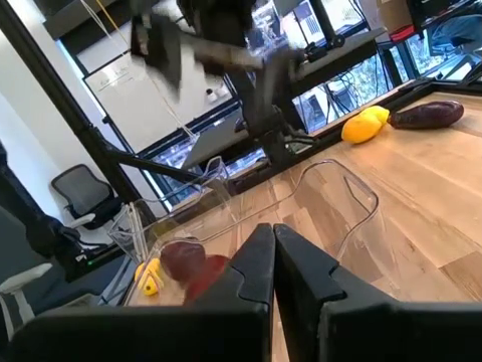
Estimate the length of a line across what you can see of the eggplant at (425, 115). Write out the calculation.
True span: about 4.6 cm
Edge pixels: (425, 103), (427, 129)
Span in the image = sqrt((427 - 425)^2 + (129 - 103)^2) = 26 px
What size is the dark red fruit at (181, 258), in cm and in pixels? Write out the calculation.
True span: about 6.5 cm
Edge pixels: (168, 272), (197, 243)
Span in the image = sqrt((197 - 168)^2 + (272 - 243)^2) = 41 px
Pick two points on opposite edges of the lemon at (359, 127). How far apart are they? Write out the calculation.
True span: about 5.4 cm
Edge pixels: (354, 116), (366, 140)
Span in the image = sqrt((366 - 354)^2 + (140 - 116)^2) = 27 px
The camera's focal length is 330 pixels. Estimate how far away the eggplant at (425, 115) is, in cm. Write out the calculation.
Distance = focal length * true span / span in the image = 330 * 4.6 / 26 = 58.4 cm
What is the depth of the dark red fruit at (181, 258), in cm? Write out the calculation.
Distance = focal length * true span / span in the image = 330 * 6.5 / 41 = 52.3 cm
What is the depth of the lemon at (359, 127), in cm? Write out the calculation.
Distance = focal length * true span / span in the image = 330 * 5.4 / 27 = 66.0 cm
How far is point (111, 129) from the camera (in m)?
3.31
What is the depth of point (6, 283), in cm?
155.4
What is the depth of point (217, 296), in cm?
6.1
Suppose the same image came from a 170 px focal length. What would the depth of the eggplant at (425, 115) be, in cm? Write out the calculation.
Distance = focal length * true span / span in the image = 170 * 4.6 / 26 = 30.1 cm
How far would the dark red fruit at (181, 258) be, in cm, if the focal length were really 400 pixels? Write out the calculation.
Distance = focal length * true span / span in the image = 400 * 6.5 / 41 = 63.4 cm
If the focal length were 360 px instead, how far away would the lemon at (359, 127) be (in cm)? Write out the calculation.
Distance = focal length * true span / span in the image = 360 * 5.4 / 27 = 72.0 cm
